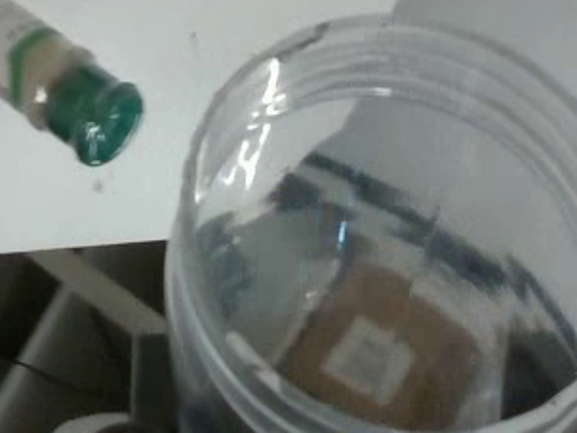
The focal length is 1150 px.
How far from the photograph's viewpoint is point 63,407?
60.19 inches

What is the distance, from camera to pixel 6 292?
1.676 meters

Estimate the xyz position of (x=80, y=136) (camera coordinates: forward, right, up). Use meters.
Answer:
(0.438, -0.080, 0.031)

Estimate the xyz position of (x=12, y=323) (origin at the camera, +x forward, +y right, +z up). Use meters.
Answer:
(1.730, -0.422, -0.164)

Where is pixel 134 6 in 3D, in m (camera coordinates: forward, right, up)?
(0.600, -0.080, 0.110)

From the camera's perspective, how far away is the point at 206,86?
2.354 feet

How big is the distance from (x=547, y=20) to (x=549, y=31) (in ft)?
0.036

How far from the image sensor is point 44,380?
1.470m

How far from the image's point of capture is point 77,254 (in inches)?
54.02

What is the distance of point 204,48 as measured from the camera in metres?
0.688

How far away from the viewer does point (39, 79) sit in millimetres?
443

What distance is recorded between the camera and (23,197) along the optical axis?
2.028ft

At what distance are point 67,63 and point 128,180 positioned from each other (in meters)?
0.262

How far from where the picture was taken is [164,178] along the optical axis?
0.741m
